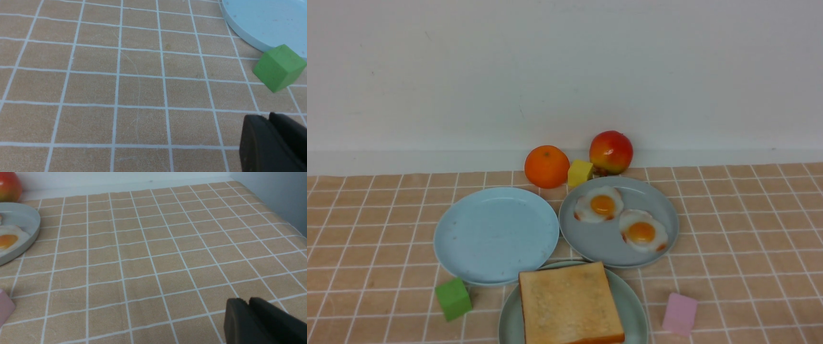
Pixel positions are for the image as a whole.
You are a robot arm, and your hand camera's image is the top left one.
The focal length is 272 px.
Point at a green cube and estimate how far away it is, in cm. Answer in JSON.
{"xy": [279, 67], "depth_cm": 28.3}
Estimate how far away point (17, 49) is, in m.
0.28
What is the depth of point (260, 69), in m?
0.30
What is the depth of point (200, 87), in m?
0.29
